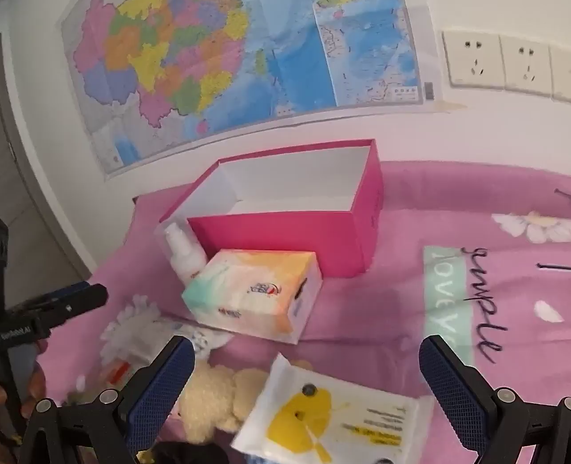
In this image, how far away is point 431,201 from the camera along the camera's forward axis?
1.242ft

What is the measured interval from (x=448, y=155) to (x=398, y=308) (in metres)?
0.268

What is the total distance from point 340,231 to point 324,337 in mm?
103

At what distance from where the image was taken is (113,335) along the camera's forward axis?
334 mm

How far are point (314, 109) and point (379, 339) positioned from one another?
355mm

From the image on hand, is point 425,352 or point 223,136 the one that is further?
point 223,136

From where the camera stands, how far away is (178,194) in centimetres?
61.9

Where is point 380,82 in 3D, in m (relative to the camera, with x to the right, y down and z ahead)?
(0.135, -0.225, 0.346)

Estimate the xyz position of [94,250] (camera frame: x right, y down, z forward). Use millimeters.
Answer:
(-1047, 73, 1237)

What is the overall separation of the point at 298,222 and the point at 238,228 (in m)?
0.078

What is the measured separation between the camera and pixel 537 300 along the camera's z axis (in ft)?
0.611

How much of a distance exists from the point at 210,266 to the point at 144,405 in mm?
248

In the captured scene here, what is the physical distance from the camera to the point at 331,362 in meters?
0.224

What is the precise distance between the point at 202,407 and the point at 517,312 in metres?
0.298

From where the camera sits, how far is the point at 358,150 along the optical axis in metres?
0.376

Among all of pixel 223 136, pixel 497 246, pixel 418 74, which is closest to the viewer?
pixel 497 246

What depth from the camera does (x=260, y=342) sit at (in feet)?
0.867

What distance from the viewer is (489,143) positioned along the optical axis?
0.316 meters

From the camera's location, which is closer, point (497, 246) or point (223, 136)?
point (497, 246)

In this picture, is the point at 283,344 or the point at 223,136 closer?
the point at 283,344

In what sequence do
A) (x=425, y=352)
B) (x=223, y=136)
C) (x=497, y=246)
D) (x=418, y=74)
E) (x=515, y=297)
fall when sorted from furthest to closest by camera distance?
(x=223, y=136)
(x=418, y=74)
(x=497, y=246)
(x=515, y=297)
(x=425, y=352)

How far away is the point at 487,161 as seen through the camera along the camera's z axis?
33.3 cm

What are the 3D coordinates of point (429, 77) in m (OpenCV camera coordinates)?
(0.199, -0.229, 0.309)
